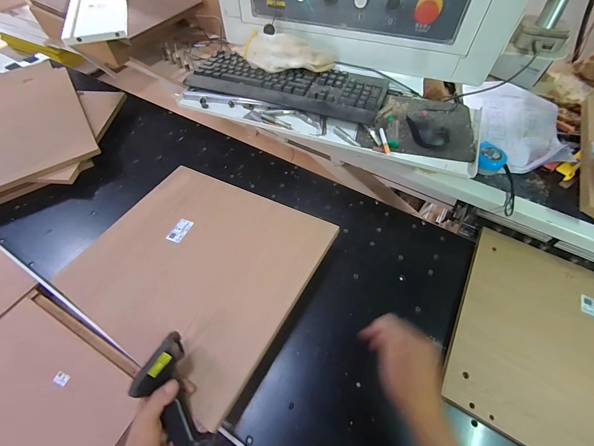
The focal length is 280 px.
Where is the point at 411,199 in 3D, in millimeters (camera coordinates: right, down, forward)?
(633, -133, 1577)

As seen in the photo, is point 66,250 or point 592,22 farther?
point 592,22

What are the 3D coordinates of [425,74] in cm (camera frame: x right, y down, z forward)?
(27.9, -32.5, 61.3)

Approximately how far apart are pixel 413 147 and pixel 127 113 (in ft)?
2.96

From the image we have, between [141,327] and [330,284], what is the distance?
1.266ft

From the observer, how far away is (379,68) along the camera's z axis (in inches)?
26.03

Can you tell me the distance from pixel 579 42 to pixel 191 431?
2.70 meters

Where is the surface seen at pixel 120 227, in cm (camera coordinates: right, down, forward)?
(-43.5, 1.1, 68.4)

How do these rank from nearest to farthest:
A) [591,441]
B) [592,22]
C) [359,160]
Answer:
[591,441]
[359,160]
[592,22]

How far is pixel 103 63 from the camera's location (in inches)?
48.52

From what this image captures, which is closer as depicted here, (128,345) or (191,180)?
(128,345)

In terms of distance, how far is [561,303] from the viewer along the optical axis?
608mm

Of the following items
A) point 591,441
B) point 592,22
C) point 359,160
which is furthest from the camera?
point 592,22

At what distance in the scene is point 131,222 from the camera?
27.13 inches

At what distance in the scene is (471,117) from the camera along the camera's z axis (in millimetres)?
586

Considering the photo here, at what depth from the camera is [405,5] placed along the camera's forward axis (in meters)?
0.54

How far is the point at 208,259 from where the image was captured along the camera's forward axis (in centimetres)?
59.9

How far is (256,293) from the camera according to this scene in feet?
1.73

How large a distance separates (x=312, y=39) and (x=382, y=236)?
498mm

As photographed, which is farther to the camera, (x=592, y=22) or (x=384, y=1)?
(x=592, y=22)

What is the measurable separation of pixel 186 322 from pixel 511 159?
752mm

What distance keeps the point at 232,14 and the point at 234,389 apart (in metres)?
0.80

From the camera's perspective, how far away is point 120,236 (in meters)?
0.66
